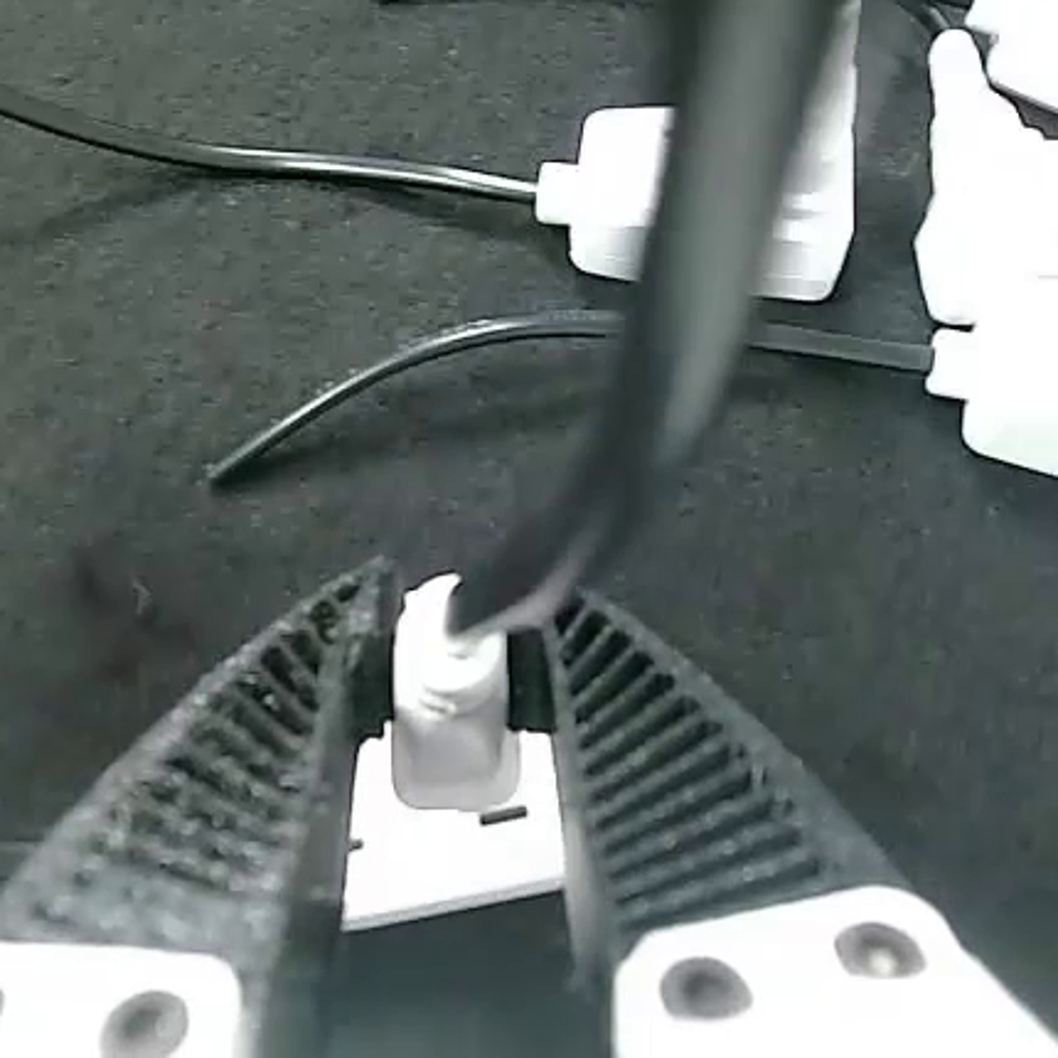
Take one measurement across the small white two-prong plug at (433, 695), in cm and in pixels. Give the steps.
Real span ~ 1.2 cm
Endpoints: (391, 700), (509, 688)
Span in the image = sqrt((509 - 391)**2 + (700 - 688)**2) = 119 px
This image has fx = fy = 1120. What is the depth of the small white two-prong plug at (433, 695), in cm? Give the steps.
Distance from the camera = focal length * real span / span in the image = 1120 * 1.2 / 119 = 11.3 cm
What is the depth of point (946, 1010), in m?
0.072
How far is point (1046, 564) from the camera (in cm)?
18.0
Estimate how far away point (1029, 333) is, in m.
0.178
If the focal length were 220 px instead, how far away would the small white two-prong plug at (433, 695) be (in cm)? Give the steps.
Distance from the camera = focal length * real span / span in the image = 220 * 1.2 / 119 = 2.2 cm
